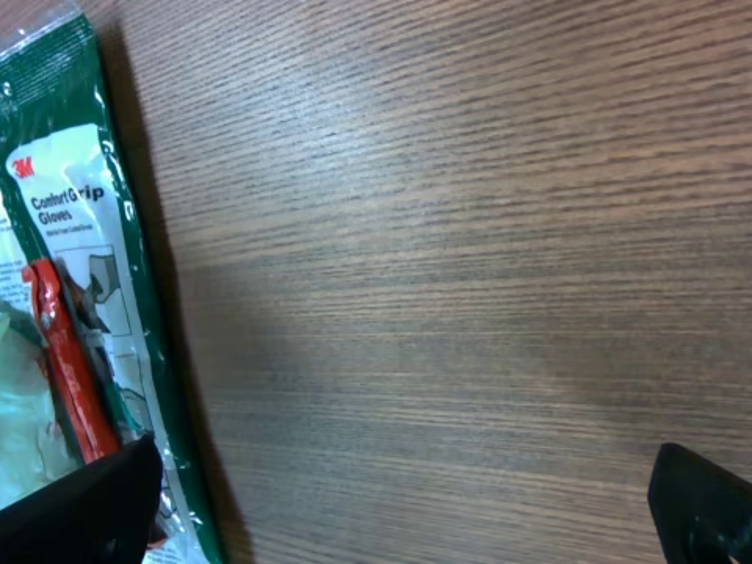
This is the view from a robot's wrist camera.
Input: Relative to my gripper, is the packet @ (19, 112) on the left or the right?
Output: left
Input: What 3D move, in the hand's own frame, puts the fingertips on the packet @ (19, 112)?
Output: 6.7 in left, 1.9 in up, 6.2 in forward
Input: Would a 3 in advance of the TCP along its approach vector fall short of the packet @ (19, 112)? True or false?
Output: true
